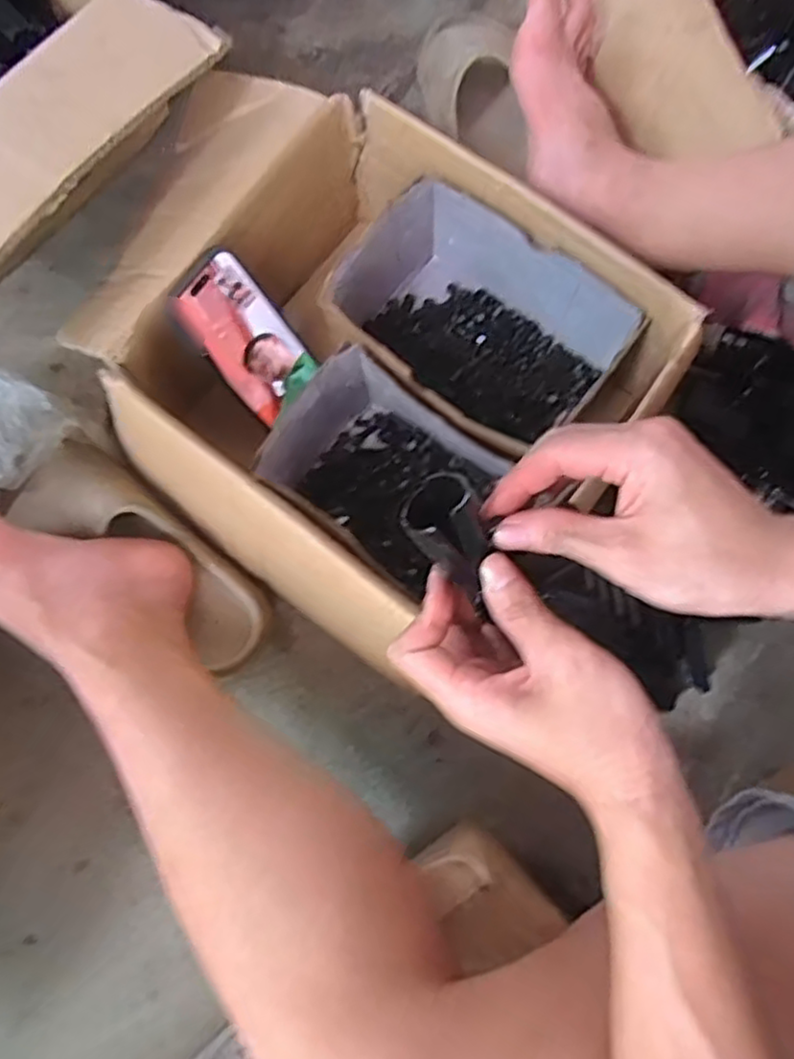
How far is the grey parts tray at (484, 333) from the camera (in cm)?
55.7
